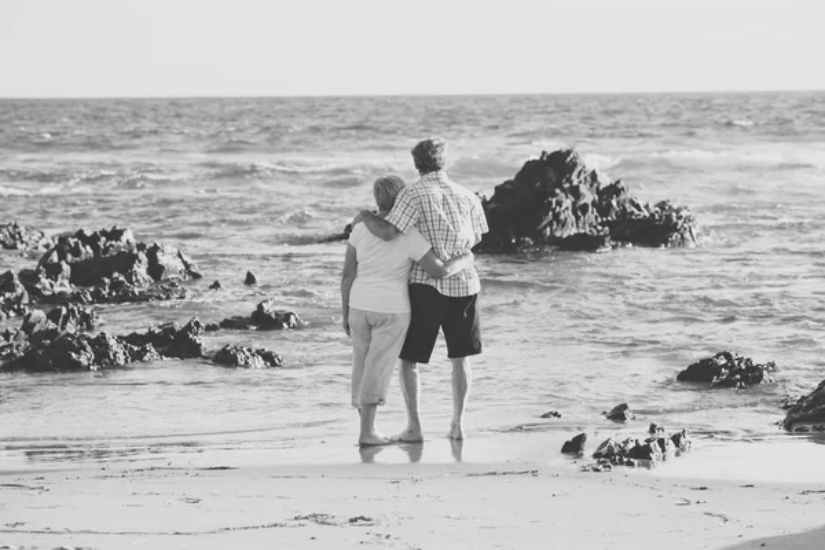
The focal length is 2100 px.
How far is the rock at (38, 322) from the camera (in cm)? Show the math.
Opposite edges: (21, 329), (51, 320)
Real size ≈ 29.9 cm
Size in the image = √((51 − 21)² + (329 − 320)²) = 31 px
Distance = focal length × real size ÷ size in the image = 2100 × 29.9 ÷ 31 = 2025.5 cm
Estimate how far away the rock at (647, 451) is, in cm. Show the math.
Opposite edges: (627, 454), (662, 454)
Real size ≈ 18.5 cm
Size in the image = 662 − 627 = 35 px
Distance = focal length × real size ÷ size in the image = 2100 × 18.5 ÷ 35 = 1110.0 cm
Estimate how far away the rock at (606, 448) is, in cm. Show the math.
Opposite edges: (612, 438), (594, 458)
Real size ≈ 14.8 cm
Size in the image = √((612 − 594)² + (458 − 438)²) = 27 px
Distance = focal length × real size ÷ size in the image = 2100 × 14.8 ÷ 27 = 1151.1 cm
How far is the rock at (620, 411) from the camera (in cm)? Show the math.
Opposite edges: (606, 419), (629, 407)
Real size ≈ 16.9 cm
Size in the image = √((629 − 606)² + (419 − 407)²) = 26 px
Distance = focal length × real size ÷ size in the image = 2100 × 16.9 ÷ 26 = 1365.0 cm
